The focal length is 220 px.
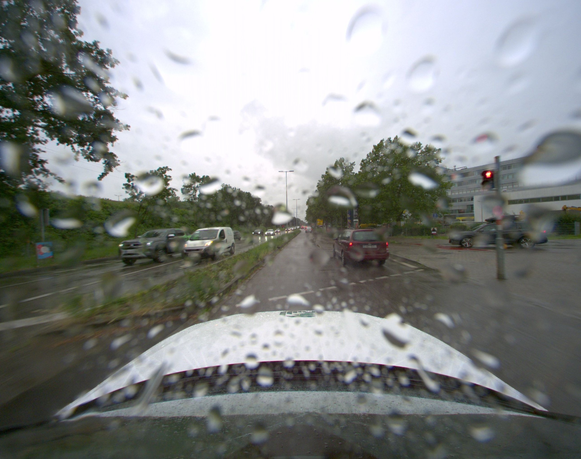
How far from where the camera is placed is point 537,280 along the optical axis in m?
5.82

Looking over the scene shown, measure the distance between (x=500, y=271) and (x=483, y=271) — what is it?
2.64 ft

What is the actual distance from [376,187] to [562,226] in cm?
2000

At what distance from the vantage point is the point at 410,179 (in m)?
33.2

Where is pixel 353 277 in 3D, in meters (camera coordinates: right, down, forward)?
(2.05, 1.70, 7.62)

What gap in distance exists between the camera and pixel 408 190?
1237 inches

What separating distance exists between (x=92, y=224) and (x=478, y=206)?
10003 centimetres

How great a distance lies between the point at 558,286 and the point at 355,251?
16.2 ft

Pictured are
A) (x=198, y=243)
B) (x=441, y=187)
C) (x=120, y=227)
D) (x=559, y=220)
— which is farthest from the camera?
(x=441, y=187)

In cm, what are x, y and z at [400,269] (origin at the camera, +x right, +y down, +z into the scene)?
(367, 141, 755)

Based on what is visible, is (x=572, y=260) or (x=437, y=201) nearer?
(x=572, y=260)

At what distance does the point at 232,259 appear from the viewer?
9138mm

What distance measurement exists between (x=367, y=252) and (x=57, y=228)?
1111 inches

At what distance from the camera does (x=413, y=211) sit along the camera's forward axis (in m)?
32.3

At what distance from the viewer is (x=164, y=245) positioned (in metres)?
11.8

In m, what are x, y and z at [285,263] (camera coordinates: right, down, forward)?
(-0.41, 1.48, 9.33)

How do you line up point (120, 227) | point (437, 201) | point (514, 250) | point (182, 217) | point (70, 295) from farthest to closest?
point (182, 217), point (437, 201), point (120, 227), point (514, 250), point (70, 295)

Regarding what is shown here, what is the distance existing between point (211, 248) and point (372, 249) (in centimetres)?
760

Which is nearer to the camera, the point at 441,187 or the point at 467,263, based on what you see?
the point at 467,263

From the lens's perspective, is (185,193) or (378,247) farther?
(185,193)

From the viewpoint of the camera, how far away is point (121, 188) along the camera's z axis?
21384 millimetres

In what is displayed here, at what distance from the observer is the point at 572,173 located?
73000mm

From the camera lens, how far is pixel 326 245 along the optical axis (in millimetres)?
17854
